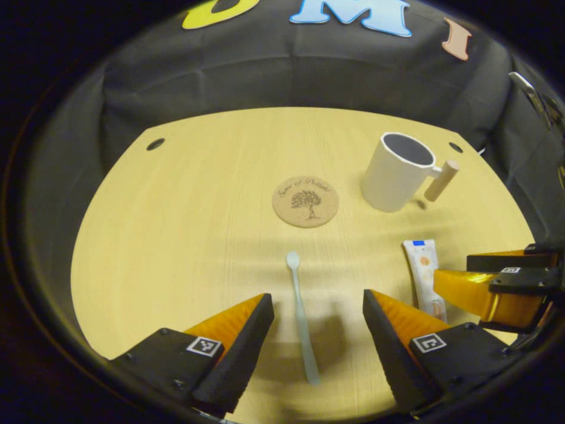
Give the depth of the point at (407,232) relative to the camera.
Approx. 9.5in.

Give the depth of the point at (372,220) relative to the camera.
Approx. 10.1in.

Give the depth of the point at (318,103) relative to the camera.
Approx. 21.9in.

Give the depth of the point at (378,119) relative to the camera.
Approx. 18.1in.

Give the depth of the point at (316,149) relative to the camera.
Approx. 14.0in.

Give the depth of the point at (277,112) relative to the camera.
Approx. 18.3in.

